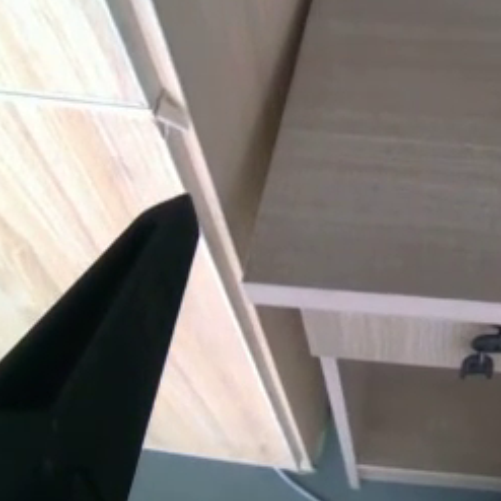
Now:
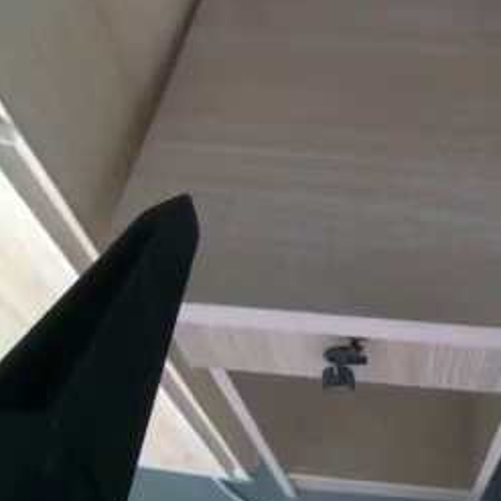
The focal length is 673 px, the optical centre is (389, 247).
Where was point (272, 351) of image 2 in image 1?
[405, 339]
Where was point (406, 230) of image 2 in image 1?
out of view
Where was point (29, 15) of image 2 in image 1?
[202, 1]
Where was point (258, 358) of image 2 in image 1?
[388, 346]
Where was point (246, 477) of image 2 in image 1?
[310, 469]
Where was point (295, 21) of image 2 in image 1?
[411, 11]
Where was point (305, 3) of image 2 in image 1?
out of view
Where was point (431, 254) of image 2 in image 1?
out of view
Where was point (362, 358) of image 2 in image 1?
out of view
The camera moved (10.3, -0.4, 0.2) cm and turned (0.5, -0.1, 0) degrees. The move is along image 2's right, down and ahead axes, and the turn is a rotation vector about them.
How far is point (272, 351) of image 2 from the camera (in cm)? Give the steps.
Match in image 1: (405, 339)
Lens distortion: small
Without the rotation = (405, 339) rotated by (-0.5, 0.1, 0) degrees = (406, 345)
Parallax in x = 406 - 272 = 134 px
Pixels from centre = 406 - 389 = 17 px
Depth = (focal length · move right - pixels from centre · move ahead) / parallax = (673 · 10.3 - 17 · 0.2) / 134 = (6931.9 - 3.4) / 134 = 6928.5 / 134 = 51.7 cm
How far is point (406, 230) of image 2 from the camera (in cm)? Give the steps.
Match in image 1: out of view, so can't triangulate
Depth by eye ≈ 46.6 cm
